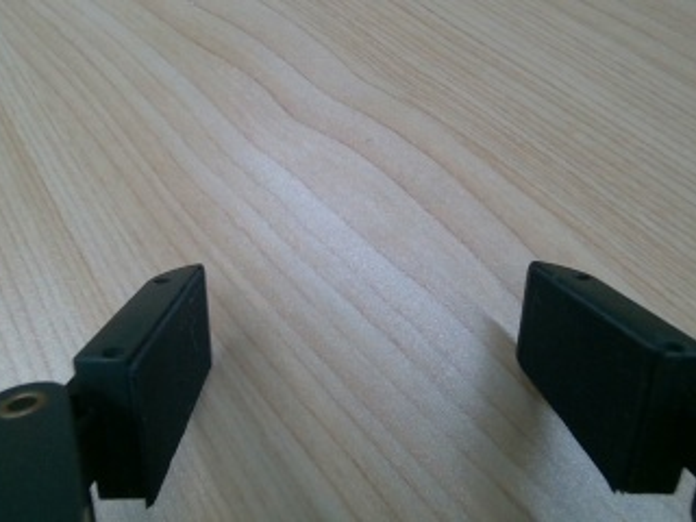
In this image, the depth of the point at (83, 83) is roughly 5.7 in.
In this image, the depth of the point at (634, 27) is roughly 6.8 in.
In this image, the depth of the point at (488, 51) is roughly 6.4 in.
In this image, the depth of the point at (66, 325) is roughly 4.2 in.
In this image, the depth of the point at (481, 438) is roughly 3.9 in.
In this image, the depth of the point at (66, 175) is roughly 5.0 in.
